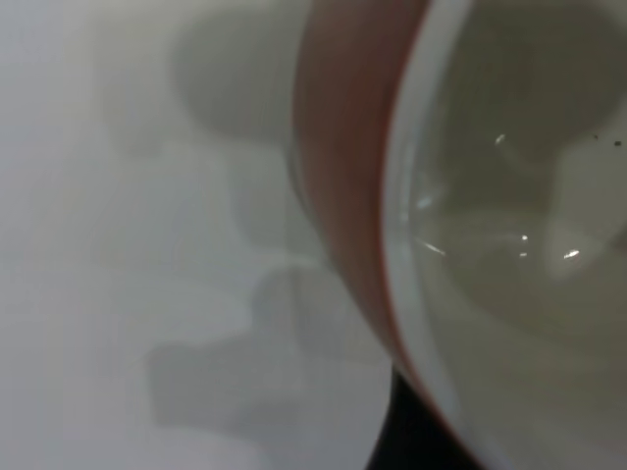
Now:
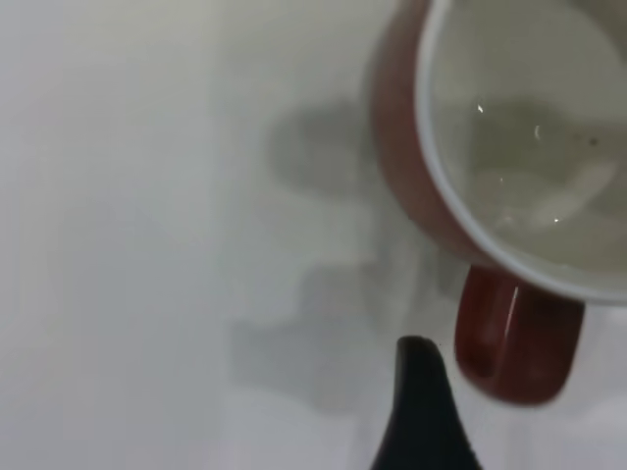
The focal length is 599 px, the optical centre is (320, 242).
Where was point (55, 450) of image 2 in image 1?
out of view
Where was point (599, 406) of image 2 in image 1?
out of view
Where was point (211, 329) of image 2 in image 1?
out of view
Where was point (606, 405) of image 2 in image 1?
out of view
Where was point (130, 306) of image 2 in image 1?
out of view
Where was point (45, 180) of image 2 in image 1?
out of view
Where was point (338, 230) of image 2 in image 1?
out of view
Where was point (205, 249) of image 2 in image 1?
out of view
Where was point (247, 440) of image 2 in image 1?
out of view
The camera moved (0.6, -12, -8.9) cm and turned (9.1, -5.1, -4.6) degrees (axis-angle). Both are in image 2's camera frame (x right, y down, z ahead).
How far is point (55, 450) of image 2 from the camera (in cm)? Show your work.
Same point in image 1: out of view, so can't triangulate
Depth ≈ 17.8 cm
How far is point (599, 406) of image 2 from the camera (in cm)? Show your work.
Same point in image 1: out of view, so can't triangulate
Depth ≈ 18.1 cm
